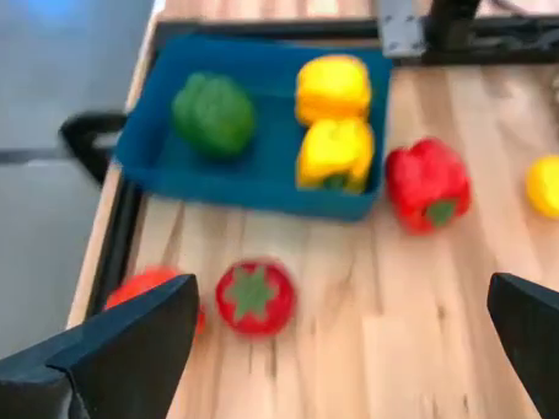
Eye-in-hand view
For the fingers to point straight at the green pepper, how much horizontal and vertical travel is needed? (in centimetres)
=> 10.2 centimetres to the left, 2.5 centimetres up
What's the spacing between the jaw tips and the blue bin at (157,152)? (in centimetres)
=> approx. 38.7 centimetres
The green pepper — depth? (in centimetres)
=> approx. 38.6 centimetres
